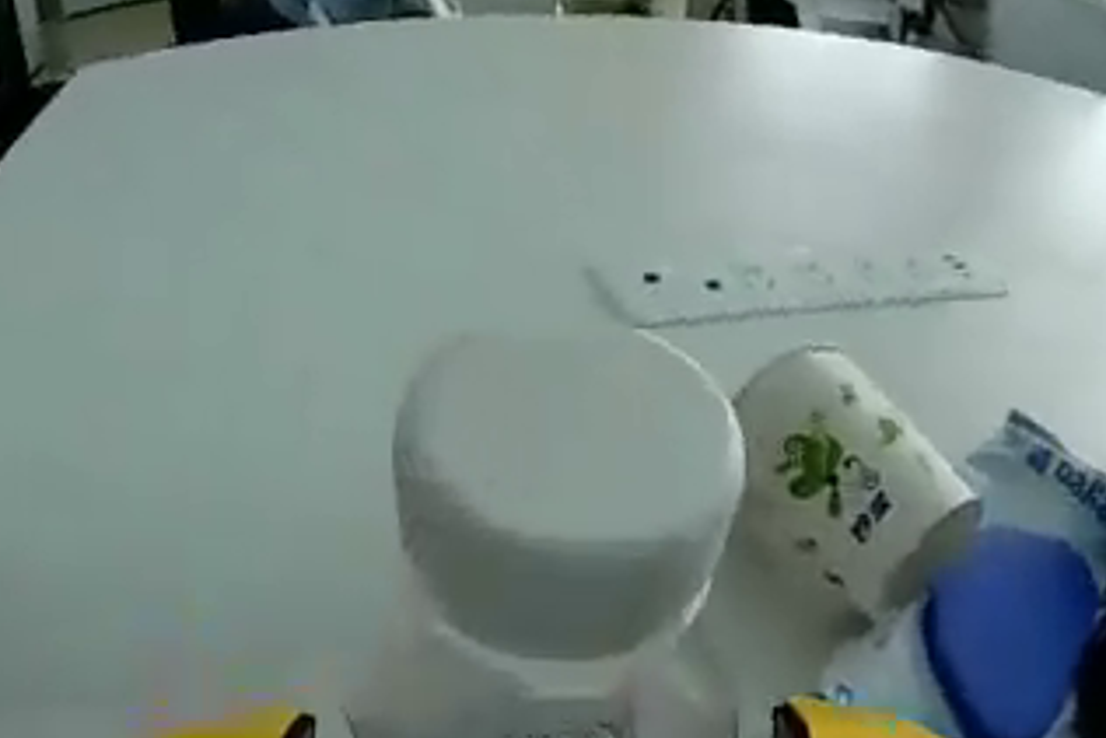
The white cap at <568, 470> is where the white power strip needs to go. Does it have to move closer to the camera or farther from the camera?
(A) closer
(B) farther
A
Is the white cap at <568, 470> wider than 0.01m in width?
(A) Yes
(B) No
A
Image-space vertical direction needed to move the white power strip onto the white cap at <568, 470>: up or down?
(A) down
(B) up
A
